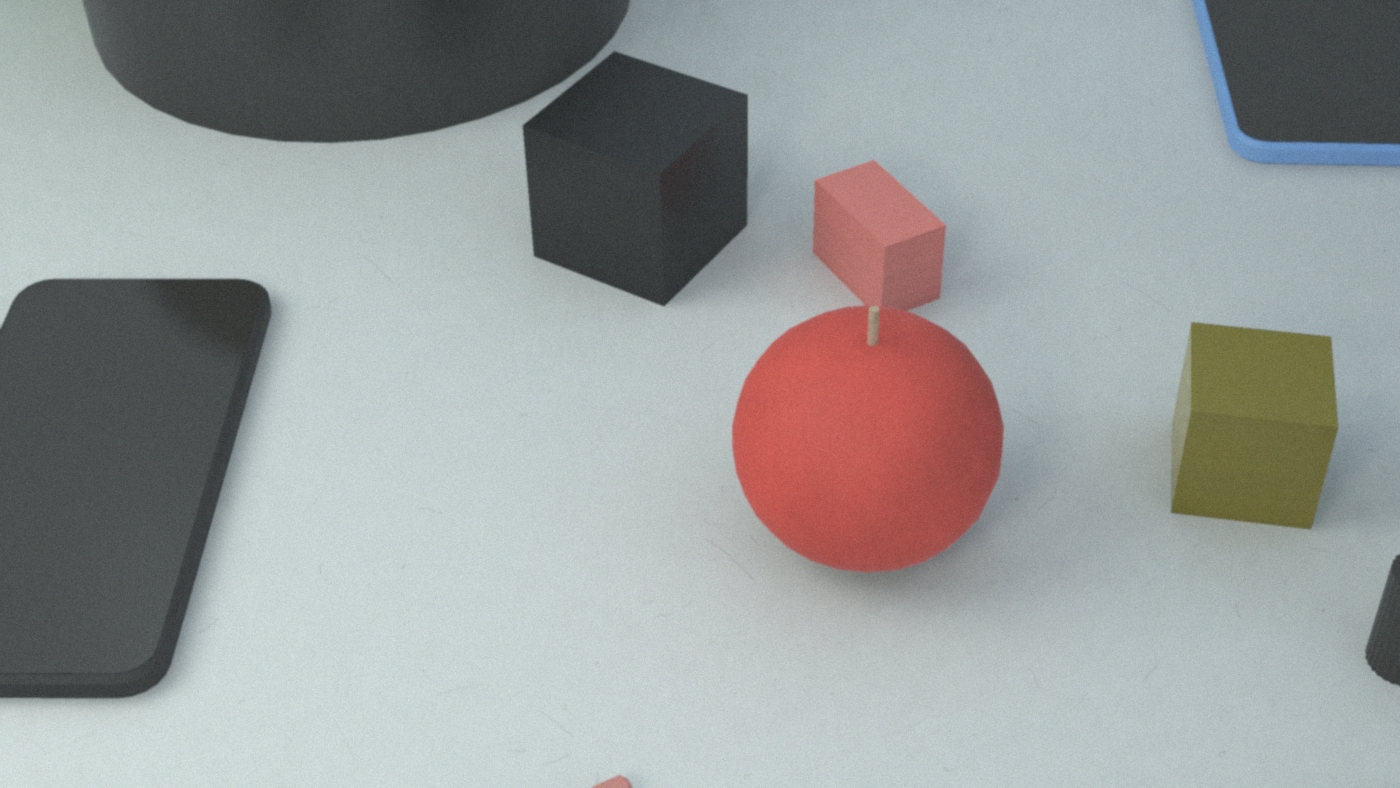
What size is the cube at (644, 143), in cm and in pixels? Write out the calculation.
Real size ≈ 6.6 cm
Opposite edges: (600, 281), (669, 69)
Apparent size = √((669 - 600)² + (281 - 69)²) = 223 px
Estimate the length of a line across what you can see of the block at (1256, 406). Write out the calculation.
Real size ≈ 5.0 cm
Opposite edges: (1243, 521), (1266, 330)
Apparent size = √((1266 - 1243)² + (521 - 330)²) = 192 px
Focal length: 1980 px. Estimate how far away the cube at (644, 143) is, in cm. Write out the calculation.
Depth = focal length · real size / apparent size = 1980 · 6.6 / 223 = 58.6 cm
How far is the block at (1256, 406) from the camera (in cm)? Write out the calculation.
Depth = focal length · real size / apparent size = 1980 · 5.0 / 192 = 51.6 cm
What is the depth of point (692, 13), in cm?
70.6
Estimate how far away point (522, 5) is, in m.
0.64
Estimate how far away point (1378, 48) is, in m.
0.67
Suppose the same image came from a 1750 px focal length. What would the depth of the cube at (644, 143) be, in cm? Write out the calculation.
Depth = focal length · real size / apparent size = 1750 · 6.6 / 223 = 51.8 cm
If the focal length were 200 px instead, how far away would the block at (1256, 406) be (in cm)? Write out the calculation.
Depth = focal length · real size / apparent size = 200 · 5.0 / 192 = 5.2 cm
